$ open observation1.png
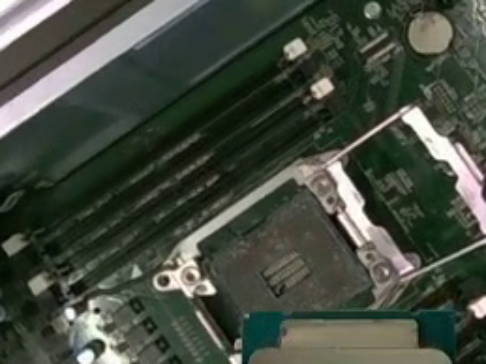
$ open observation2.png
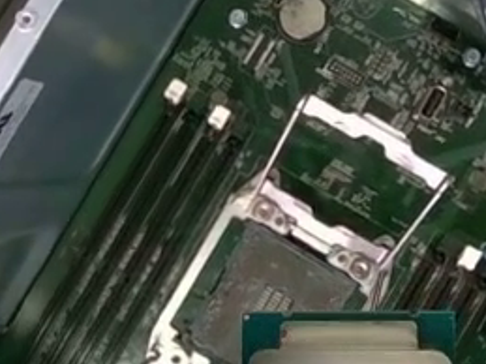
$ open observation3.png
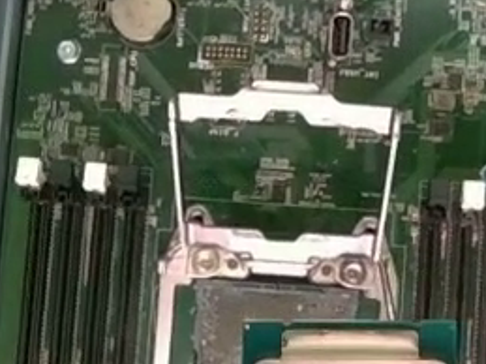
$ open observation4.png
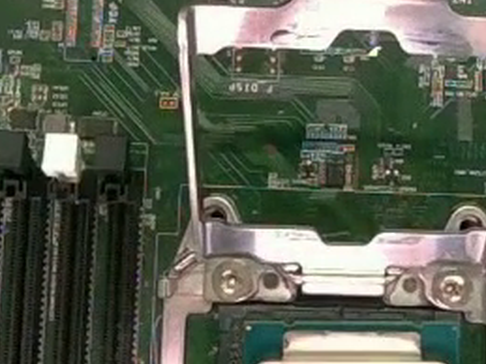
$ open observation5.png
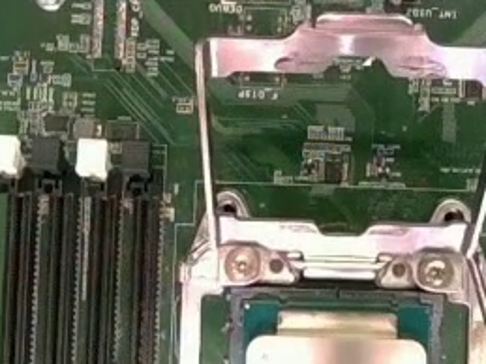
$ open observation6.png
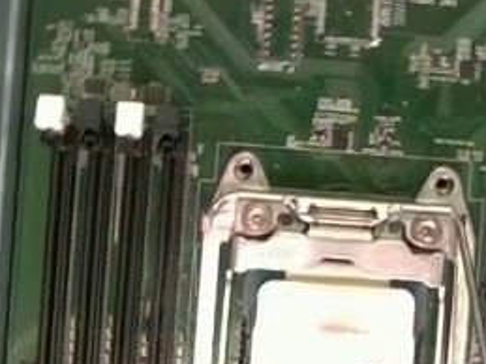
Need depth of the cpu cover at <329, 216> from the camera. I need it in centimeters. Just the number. 20.3
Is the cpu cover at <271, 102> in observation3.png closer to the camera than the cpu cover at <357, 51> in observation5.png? No.
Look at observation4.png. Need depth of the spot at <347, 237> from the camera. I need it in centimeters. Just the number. 16.3
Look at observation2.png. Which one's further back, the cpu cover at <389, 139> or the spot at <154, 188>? spot at <154, 188>
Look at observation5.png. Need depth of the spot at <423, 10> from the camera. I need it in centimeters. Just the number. 18.0
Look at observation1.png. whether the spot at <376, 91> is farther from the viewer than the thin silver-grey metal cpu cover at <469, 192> Yes.
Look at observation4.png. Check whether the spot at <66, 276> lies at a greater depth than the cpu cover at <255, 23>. Yes.
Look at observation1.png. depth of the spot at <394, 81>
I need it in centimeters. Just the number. 32.8
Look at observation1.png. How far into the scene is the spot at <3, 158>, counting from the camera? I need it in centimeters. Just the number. 26.5
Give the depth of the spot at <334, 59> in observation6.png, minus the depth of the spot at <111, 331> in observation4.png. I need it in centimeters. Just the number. 4.0
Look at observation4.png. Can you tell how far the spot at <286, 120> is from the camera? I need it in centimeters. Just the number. 16.4
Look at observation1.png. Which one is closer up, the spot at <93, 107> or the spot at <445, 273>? spot at <93, 107>
